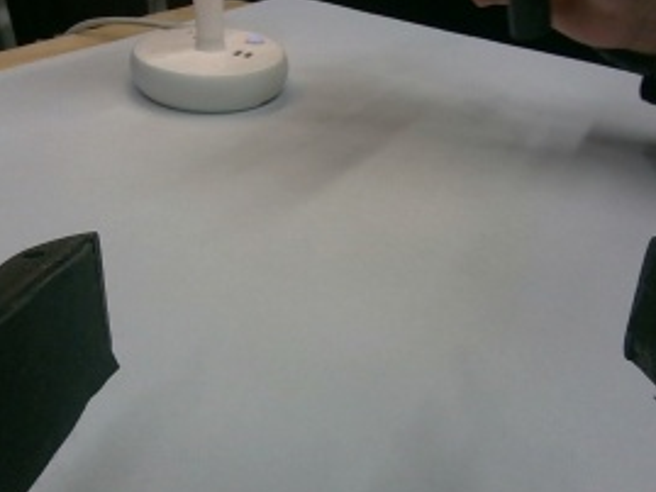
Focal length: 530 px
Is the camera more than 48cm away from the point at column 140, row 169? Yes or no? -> no
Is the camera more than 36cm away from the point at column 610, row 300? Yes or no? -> no
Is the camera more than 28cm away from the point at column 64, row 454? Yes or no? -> no
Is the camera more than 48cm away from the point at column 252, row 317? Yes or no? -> no
